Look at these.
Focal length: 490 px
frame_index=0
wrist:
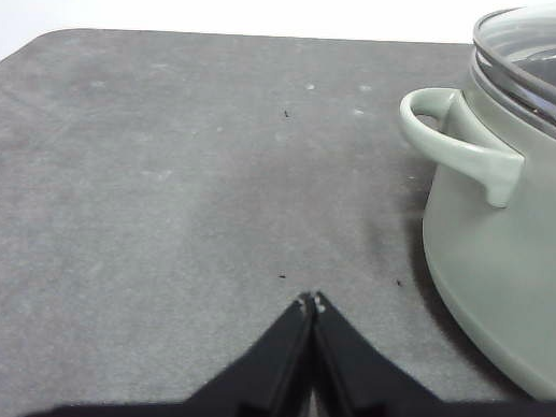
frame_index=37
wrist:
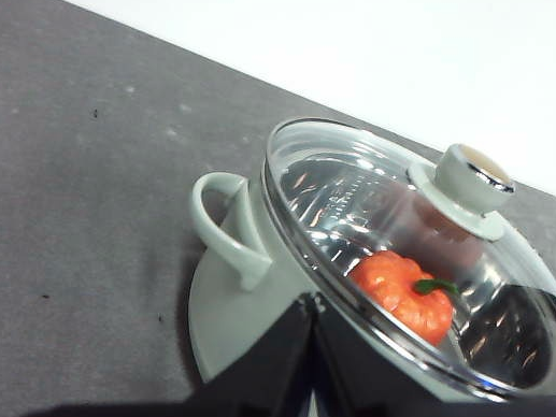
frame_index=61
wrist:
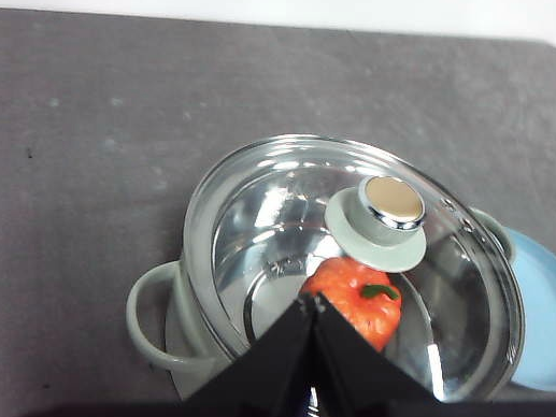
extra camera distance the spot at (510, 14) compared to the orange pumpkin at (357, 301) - 0.593 m
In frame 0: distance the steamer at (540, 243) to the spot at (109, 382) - 0.206 m
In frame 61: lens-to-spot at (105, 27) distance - 0.687 m
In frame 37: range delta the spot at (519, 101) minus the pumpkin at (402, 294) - 0.587 m
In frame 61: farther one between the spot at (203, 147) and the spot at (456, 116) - the spot at (456, 116)
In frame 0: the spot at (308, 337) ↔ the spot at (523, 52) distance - 0.257 m
